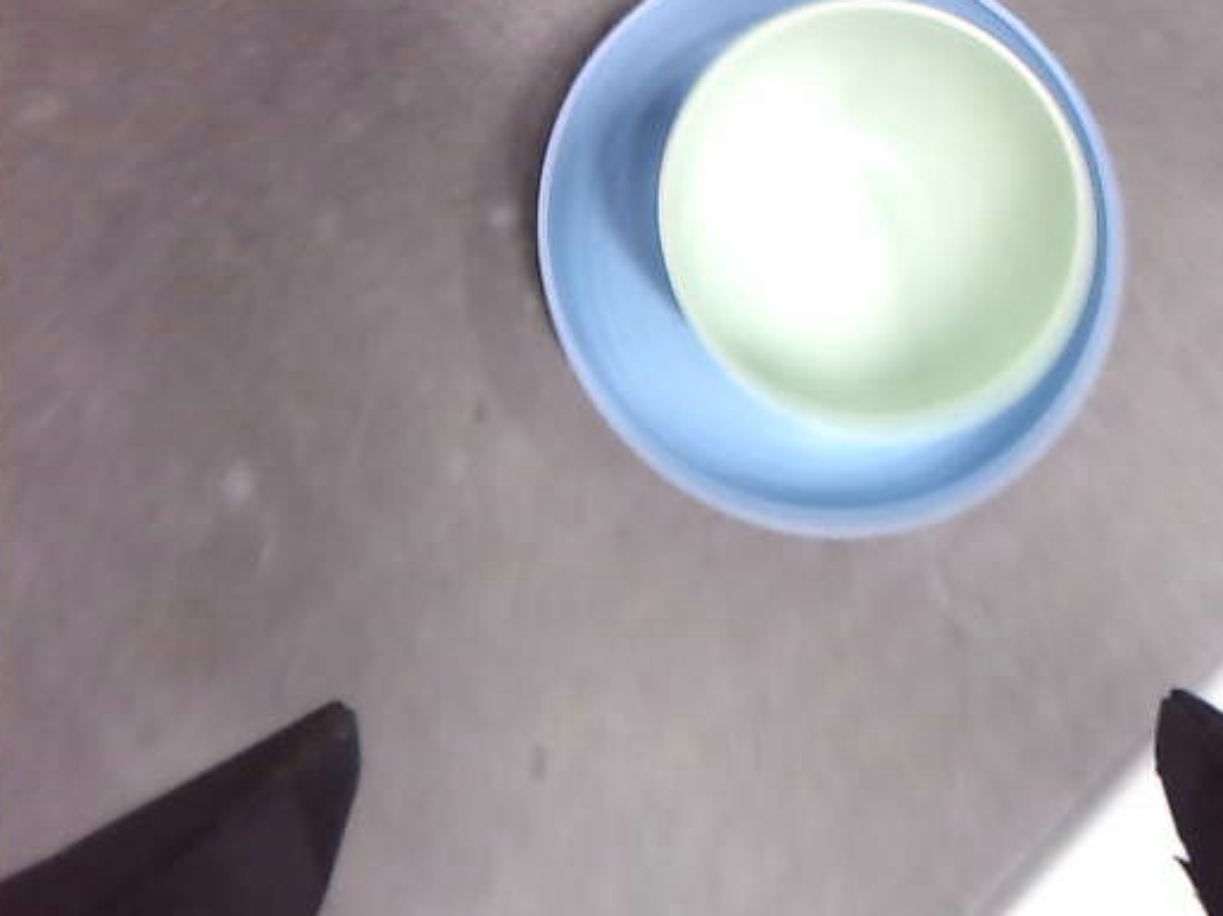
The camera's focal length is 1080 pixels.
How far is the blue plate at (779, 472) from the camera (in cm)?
37.5
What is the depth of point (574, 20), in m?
0.382
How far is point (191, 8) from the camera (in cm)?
36.3
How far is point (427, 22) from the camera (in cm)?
37.4
